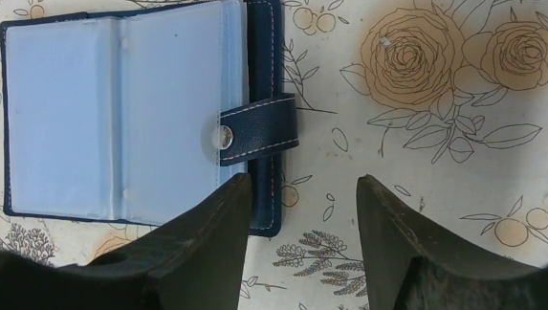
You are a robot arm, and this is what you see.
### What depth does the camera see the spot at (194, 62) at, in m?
Approx. 0.174 meters

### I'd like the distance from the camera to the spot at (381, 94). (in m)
Approx. 0.166 meters

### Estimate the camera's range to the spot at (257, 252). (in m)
Approx. 0.189 meters

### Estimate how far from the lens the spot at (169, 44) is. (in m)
Approx. 0.181 meters

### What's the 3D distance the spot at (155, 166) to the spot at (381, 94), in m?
Approx. 0.103 meters

